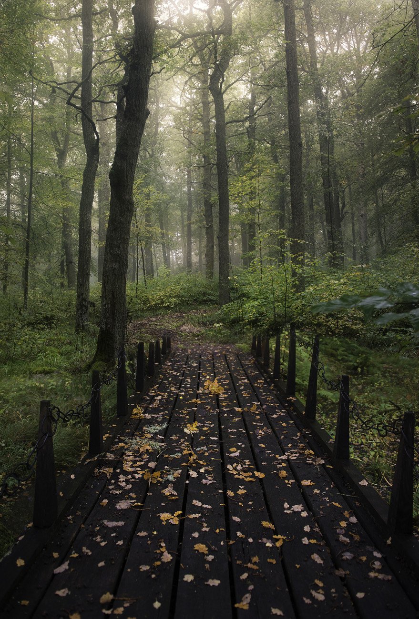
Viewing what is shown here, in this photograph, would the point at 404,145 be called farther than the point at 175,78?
No

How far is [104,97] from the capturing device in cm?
1562

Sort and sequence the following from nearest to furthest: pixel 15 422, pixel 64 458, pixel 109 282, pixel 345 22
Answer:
1. pixel 64 458
2. pixel 15 422
3. pixel 109 282
4. pixel 345 22

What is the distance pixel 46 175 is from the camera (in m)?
14.7

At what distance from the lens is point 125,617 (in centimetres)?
180

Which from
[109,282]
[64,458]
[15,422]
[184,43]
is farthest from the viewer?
[184,43]

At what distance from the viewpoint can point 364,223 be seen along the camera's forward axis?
20031mm

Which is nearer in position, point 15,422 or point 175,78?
point 15,422

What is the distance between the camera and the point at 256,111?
50.1ft

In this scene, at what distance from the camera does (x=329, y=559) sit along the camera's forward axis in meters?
2.26

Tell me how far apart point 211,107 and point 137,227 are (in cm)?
1351

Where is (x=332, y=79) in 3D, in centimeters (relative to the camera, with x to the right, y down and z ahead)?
(610, -1148, 1664)

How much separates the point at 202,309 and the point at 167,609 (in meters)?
13.9

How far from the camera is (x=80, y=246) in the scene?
10805mm

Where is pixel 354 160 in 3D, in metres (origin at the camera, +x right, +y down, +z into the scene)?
(8.54, -8.78, 19.64)

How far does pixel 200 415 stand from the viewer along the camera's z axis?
16.3 feet

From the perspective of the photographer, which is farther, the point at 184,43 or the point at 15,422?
the point at 184,43

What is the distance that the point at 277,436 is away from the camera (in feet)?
14.1

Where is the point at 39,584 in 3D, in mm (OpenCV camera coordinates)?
(-1018, 1654, 2004)

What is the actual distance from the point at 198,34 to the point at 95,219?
26278 mm

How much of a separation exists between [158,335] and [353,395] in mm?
6579

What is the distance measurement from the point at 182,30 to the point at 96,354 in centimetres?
1122

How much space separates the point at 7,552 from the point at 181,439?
2218mm
